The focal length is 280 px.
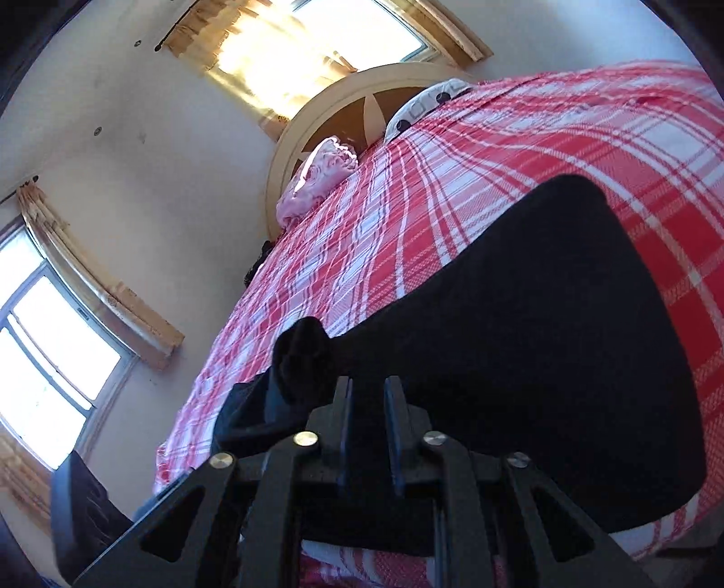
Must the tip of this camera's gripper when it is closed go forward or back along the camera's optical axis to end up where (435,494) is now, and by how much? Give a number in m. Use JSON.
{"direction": "back", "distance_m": 0.067}

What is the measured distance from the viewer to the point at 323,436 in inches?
3.16

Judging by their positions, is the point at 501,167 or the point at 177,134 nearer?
the point at 501,167

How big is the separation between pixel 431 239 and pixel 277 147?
6.245 ft

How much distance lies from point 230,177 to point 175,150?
636 millimetres

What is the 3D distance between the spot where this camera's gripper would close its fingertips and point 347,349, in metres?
0.047

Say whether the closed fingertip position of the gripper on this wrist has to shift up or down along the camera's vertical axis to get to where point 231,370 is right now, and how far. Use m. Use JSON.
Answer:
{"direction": "down", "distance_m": 0.088}

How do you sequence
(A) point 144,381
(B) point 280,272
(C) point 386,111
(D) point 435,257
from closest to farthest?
(D) point 435,257
(B) point 280,272
(A) point 144,381
(C) point 386,111

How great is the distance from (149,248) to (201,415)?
1871 mm

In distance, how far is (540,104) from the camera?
34.2 centimetres

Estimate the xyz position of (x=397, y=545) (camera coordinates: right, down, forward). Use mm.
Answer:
(17, 125, 109)

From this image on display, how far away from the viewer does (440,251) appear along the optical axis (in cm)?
20.4

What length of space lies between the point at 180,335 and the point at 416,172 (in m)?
1.715

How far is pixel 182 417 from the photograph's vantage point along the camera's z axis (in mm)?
612

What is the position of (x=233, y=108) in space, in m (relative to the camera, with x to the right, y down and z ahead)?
(-0.967, -1.492, 1.469)

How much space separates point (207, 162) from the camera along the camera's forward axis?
1725 millimetres

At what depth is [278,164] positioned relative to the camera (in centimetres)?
171.5

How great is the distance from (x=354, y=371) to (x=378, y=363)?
0.018 metres

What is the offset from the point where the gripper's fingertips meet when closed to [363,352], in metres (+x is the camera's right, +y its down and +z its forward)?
(-0.002, -0.012, 0.035)

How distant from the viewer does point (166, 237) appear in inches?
70.73

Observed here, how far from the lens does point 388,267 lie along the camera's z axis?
10.08 inches

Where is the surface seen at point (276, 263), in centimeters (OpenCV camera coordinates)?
(-35.3, -19.1, 106.2)

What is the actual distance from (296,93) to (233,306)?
166.8cm

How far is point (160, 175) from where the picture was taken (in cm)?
175.2

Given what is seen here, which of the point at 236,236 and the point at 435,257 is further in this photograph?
the point at 236,236

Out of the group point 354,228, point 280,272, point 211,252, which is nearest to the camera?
point 354,228

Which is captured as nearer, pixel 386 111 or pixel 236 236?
pixel 386 111
